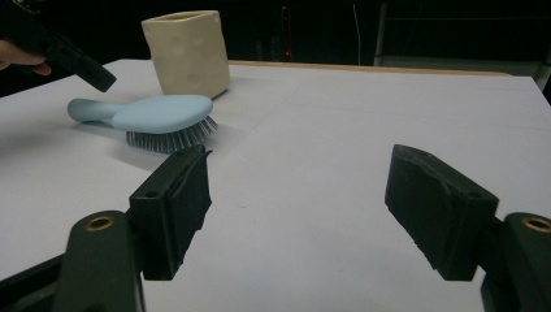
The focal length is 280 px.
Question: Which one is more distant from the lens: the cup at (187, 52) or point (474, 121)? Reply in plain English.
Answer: Farther: the cup at (187, 52)

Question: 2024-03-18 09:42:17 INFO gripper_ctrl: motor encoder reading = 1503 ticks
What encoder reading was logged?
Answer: The logged encoder reading was 1503 ticks.

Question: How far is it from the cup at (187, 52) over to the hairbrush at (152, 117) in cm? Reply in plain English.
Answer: I'd say 12.5 cm.

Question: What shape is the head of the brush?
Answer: The head is a rounded oval.

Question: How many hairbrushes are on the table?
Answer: Just one

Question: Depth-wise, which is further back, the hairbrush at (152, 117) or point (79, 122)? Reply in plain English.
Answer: Probably point (79, 122).

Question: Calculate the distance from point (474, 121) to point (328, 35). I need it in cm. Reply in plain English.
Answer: Close to 166.2 cm.

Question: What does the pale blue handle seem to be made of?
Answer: Smooth plastic

